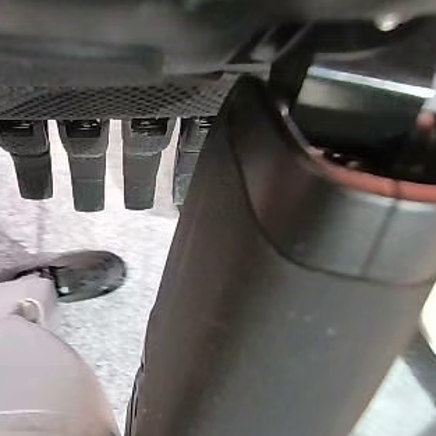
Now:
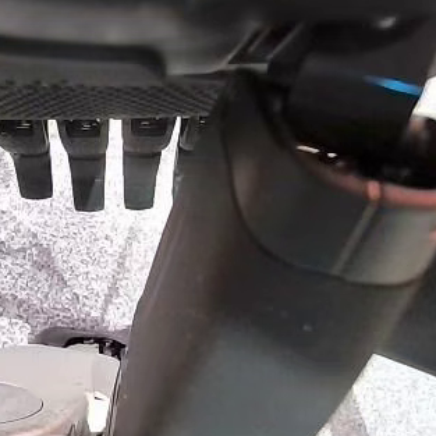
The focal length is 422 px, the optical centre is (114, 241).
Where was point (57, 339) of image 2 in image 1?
[7, 277]
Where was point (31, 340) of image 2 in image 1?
out of view
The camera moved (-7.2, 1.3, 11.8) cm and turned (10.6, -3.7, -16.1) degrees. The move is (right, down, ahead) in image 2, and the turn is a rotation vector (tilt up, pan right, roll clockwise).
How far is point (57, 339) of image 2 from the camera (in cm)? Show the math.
In image 1: (7, 277)
Lens distortion: small
Corrected for the turn = (7, 277) rotated by (-10.6, 3.7, 16.1) degrees = (16, 327)
Shift in x = 16 - 57 = -41 px
Pixels from centre = 16 - 114 = -98 px
Depth = (focal length * move right - pixels from centre * move ahead) / shift = (422 * (-7.2) - (-98) * 11.8) / (-41) = (-3038.4 - (-1156.4)) / (-41) = -1882 / (-41) = 45.9 cm
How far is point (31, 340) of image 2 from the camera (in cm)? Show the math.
In image 1: out of view, so can't triangulate
Depth ≈ 46.1 cm
